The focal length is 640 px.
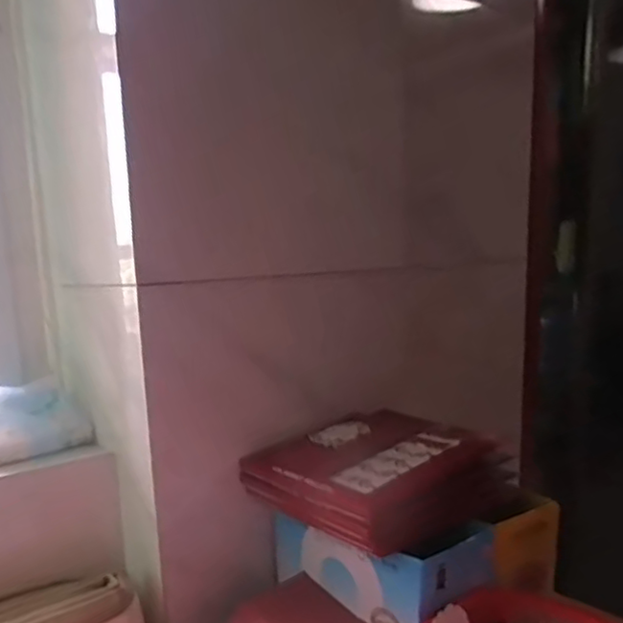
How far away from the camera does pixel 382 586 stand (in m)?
0.59

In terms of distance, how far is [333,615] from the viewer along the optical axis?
2.029 feet

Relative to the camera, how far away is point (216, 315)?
65.8cm

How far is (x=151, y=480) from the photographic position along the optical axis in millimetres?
632

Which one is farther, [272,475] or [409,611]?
[272,475]

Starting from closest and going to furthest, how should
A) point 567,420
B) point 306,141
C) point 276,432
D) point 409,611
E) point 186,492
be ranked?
point 409,611 → point 186,492 → point 276,432 → point 306,141 → point 567,420

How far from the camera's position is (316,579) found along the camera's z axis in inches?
26.36

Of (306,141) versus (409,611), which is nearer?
(409,611)

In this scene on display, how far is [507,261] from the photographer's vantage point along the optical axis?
1229 mm

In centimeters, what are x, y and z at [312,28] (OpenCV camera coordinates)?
(-0.1, -33.0, 81.2)

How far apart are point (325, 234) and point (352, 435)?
0.26 meters

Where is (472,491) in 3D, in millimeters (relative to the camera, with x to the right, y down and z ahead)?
(165, 188, 660)

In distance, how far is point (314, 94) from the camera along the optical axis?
2.674ft

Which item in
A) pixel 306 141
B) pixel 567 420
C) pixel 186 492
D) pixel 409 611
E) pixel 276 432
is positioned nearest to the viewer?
pixel 409 611

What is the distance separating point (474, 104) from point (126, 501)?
923mm

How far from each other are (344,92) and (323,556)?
543mm

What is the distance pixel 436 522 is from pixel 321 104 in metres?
0.51

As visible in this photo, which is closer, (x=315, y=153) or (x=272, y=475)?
(x=272, y=475)

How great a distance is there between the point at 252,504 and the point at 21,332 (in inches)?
13.70

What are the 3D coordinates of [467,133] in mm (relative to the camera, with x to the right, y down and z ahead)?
(280, -316, 1250)

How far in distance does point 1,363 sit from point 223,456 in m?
0.29

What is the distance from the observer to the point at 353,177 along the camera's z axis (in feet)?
2.70

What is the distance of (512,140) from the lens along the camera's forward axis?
1196mm
